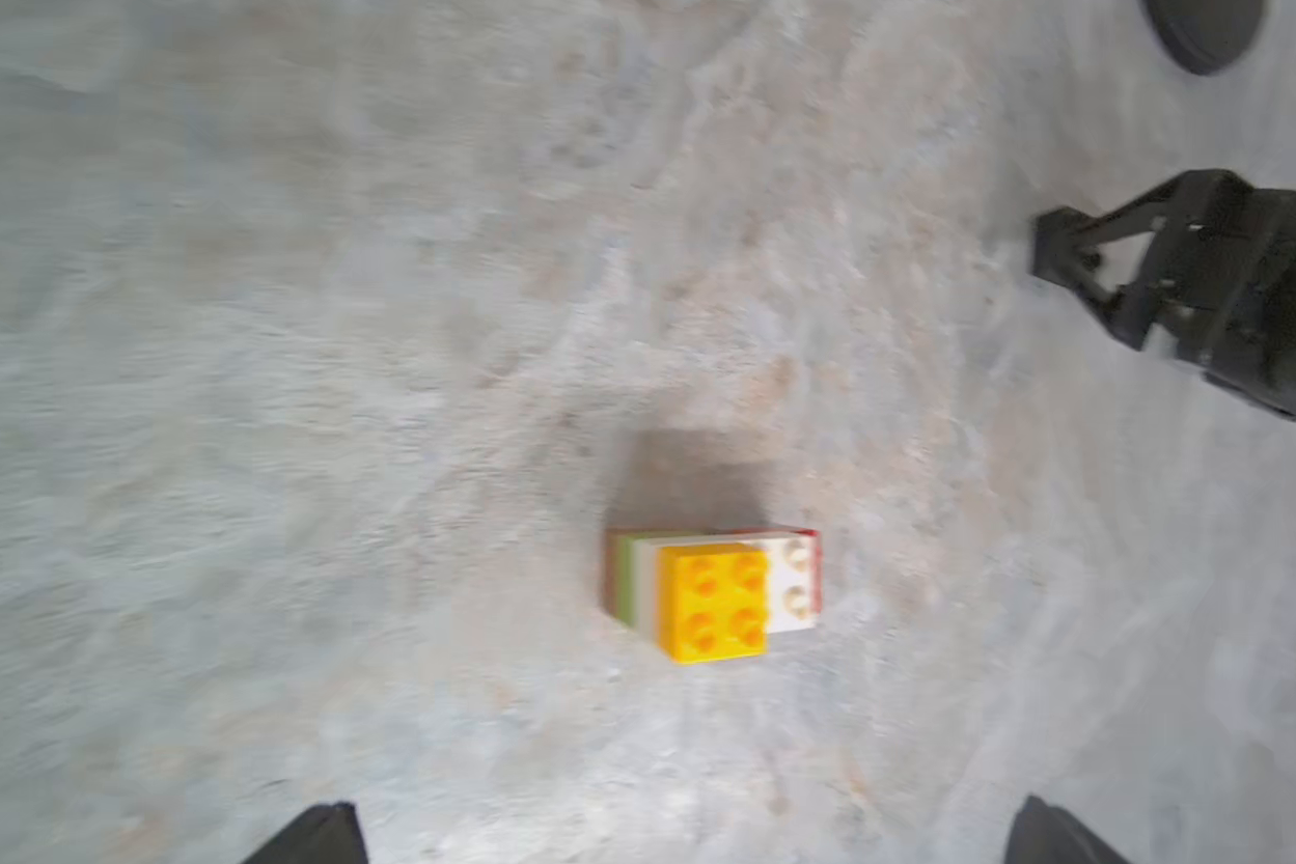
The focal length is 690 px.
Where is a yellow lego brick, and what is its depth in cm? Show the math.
Location: (713, 576)
Edge pixels: (712, 544), (714, 660)
Span in pixels = √((714 − 712)² + (660 − 544)²) = 116 px
Physical span ≈ 3.8 cm
Distance = focal length × physical span ÷ span in pixels = 690 × 3.8 ÷ 116 = 22.6 cm
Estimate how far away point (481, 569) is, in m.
0.257
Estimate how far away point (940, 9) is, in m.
0.352
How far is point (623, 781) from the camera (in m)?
0.280
